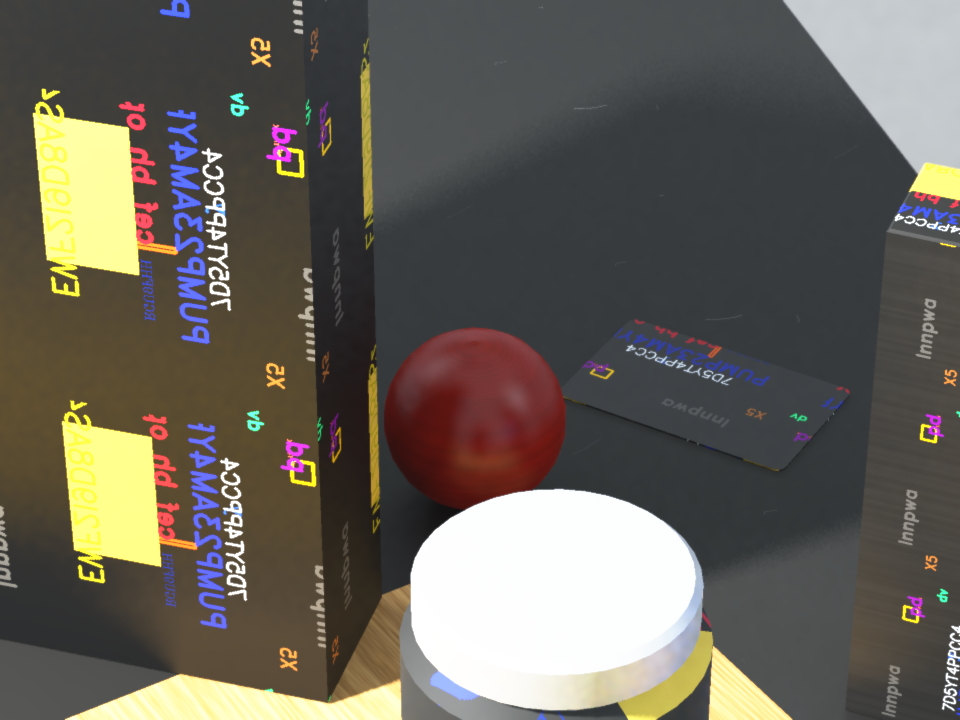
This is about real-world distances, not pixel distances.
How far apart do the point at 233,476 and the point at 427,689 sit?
0.518 feet

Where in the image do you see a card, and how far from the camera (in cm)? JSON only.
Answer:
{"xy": [706, 394], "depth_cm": 106.9}

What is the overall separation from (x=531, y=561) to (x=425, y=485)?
0.747 feet

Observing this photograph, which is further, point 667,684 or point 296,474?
point 296,474

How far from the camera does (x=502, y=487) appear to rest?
990 mm

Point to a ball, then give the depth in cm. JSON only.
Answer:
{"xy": [474, 417], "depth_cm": 97.9}

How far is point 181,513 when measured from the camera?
912 millimetres

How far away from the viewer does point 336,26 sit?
83.5 centimetres

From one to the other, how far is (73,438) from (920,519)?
244 mm

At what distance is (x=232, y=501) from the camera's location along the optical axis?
0.90 meters

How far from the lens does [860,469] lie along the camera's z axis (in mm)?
1035

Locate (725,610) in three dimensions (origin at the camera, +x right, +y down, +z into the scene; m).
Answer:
(0.076, 0.078, 0.975)

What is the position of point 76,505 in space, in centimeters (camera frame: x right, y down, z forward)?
(-11.9, 4.3, 92.3)

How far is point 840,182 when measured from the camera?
3.884ft

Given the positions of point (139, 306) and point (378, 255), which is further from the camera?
point (378, 255)

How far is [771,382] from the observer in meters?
1.07

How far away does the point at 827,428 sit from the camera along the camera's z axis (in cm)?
105.4

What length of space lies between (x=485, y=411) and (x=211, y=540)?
0.11 meters

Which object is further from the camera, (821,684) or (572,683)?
(821,684)
